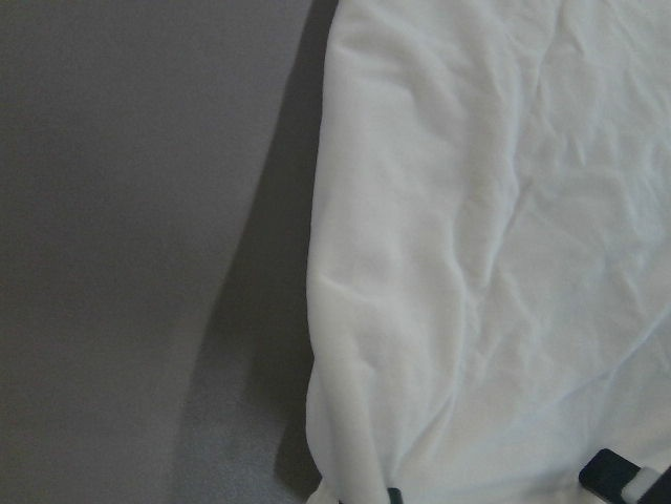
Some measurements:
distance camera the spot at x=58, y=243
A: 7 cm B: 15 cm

B

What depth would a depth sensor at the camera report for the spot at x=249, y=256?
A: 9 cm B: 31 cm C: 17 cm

C

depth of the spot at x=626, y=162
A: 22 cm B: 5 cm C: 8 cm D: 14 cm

A

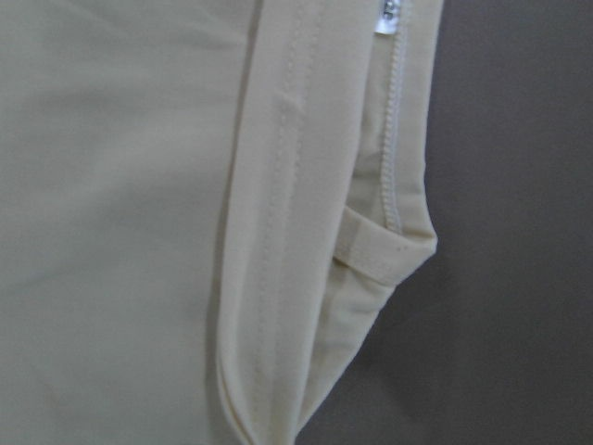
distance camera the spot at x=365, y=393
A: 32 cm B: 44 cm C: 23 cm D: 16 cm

D

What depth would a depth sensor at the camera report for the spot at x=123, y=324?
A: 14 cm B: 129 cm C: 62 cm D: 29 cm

A

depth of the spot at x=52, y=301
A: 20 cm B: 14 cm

B

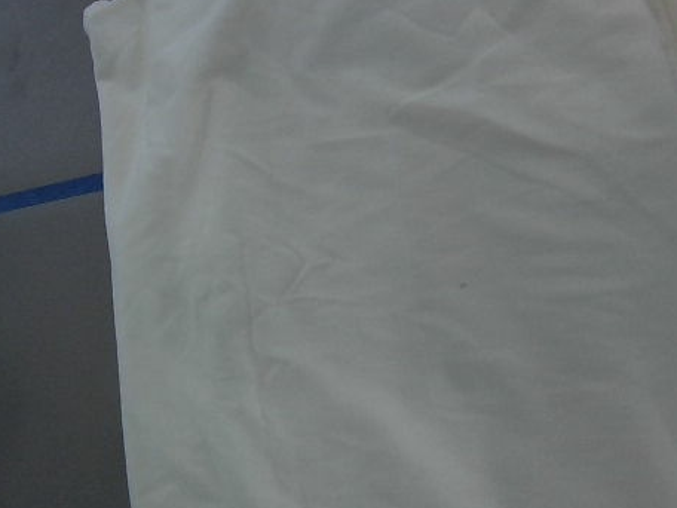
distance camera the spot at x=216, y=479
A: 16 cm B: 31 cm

B

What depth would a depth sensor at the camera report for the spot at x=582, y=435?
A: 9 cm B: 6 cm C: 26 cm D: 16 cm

C

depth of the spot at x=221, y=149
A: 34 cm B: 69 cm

A

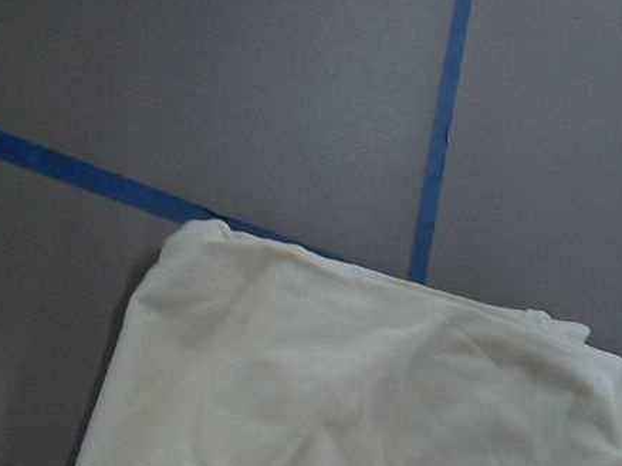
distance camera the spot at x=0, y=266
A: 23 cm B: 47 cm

A

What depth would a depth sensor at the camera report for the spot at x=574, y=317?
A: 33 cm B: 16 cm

A

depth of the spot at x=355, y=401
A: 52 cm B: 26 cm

B

